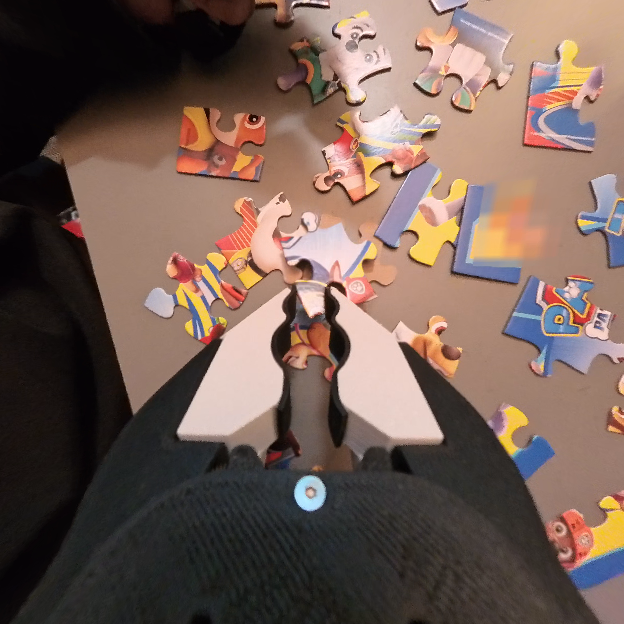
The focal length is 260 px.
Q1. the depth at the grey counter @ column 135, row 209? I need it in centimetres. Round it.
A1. 18 cm from the camera.

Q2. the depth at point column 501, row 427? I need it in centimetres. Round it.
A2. 17 cm from the camera.

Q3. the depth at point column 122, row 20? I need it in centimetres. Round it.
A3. 14 cm from the camera.

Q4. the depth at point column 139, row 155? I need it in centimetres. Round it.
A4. 18 cm from the camera.

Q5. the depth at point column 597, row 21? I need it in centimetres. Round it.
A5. 17 cm from the camera.

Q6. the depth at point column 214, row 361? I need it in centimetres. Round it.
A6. 8 cm from the camera.

